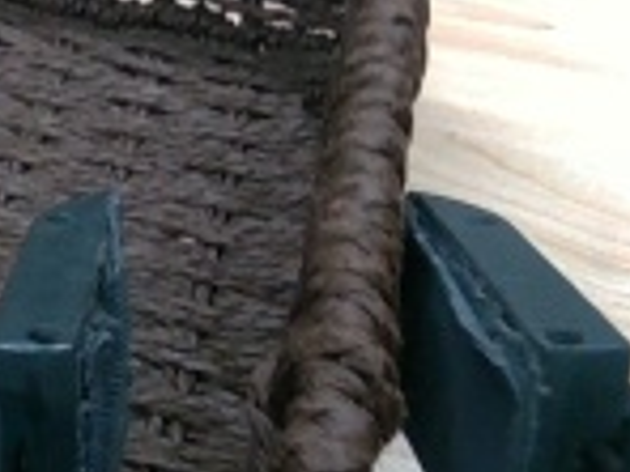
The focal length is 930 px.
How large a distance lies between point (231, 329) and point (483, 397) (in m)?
0.127

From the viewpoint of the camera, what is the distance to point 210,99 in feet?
0.809

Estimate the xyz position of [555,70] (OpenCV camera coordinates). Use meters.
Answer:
(0.071, -0.050, 0.292)

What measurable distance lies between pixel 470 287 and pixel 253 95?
16.5 centimetres

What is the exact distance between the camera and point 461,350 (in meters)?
0.089

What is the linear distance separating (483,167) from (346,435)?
0.190m

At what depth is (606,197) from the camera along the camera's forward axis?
0.263 meters

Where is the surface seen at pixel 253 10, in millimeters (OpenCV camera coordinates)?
(-17, -61, 247)

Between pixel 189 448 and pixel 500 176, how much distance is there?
121 mm

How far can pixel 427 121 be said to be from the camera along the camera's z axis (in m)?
0.273

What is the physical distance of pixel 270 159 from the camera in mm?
236

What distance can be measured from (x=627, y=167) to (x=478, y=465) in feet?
0.660

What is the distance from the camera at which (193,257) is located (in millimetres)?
219

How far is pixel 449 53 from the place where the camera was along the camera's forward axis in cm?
29.2

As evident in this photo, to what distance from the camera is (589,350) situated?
0.078 metres

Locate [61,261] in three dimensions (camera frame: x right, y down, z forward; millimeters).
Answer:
(-25, 2, 87)

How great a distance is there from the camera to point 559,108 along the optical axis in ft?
0.925
